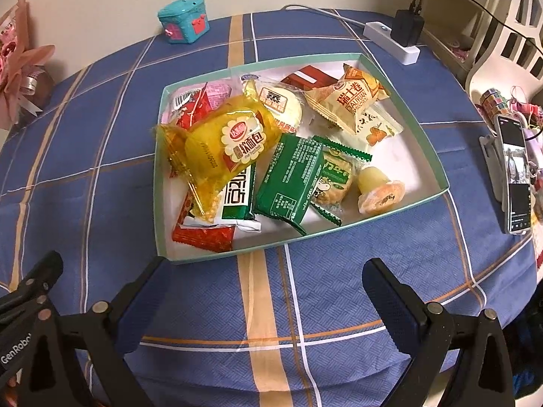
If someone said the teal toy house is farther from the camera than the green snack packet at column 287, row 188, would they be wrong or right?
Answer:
right
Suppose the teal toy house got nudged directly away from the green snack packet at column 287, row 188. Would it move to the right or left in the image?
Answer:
left
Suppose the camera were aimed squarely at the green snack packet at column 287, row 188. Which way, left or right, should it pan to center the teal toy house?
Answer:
left
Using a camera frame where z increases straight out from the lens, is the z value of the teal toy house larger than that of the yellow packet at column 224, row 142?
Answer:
yes
